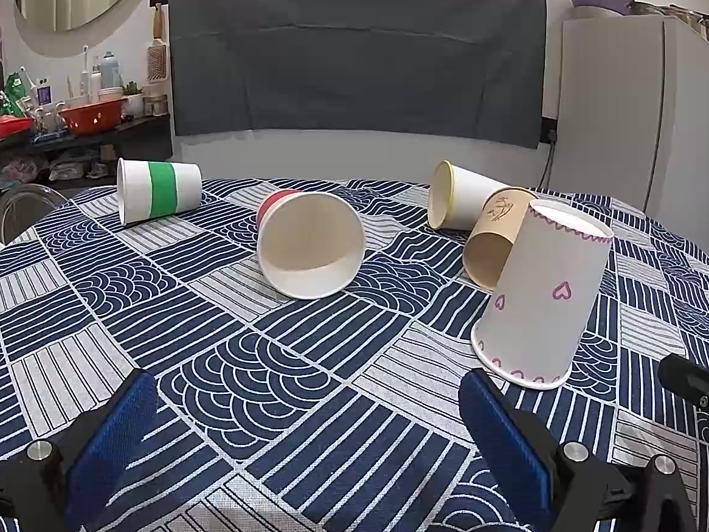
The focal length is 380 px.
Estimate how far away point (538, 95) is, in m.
0.951
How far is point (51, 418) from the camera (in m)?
0.151
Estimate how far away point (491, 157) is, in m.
1.056
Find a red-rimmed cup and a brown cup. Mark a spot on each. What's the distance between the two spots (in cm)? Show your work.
Red-rimmed cup: pixel (308, 234), depth ≈ 26.0 cm
Brown cup: pixel (487, 248), depth ≈ 26.0 cm
Gap across the image ≈ 13.6 cm
Depth gap = 26.0 - 26.0 = 0.0 cm
Total distance = sqrt(gap across the image^2 + depth gap^2) = sqrt(13.6^2 + 0.0^2) = 13.6 cm
